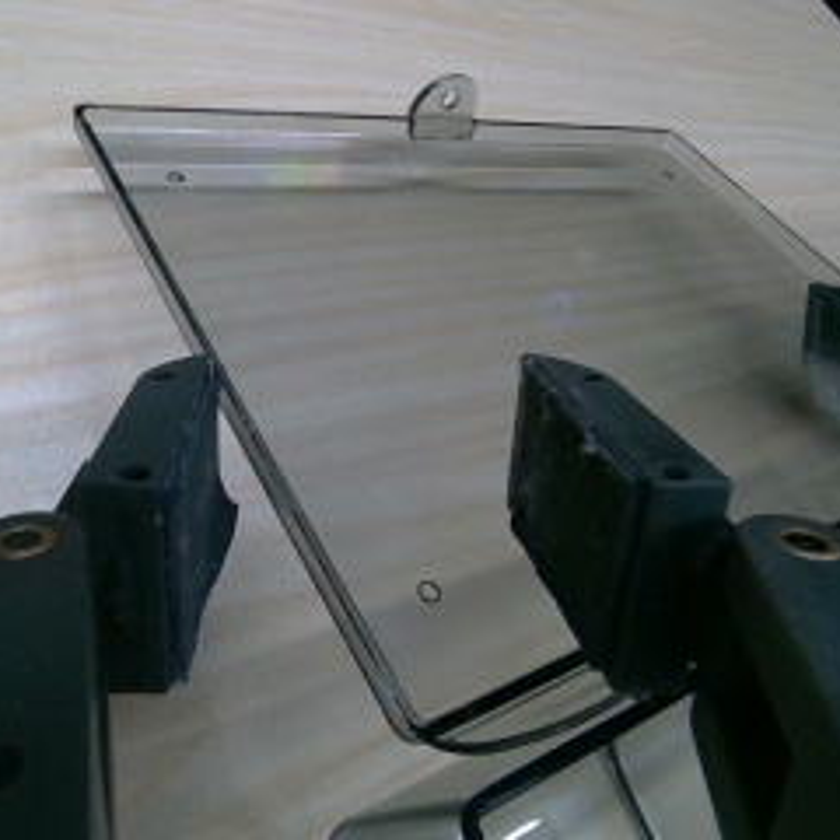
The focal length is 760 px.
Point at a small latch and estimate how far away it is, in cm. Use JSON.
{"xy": [446, 106], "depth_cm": 20.4}
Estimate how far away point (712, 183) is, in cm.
27.0
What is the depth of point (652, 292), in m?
0.22
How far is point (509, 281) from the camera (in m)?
0.20
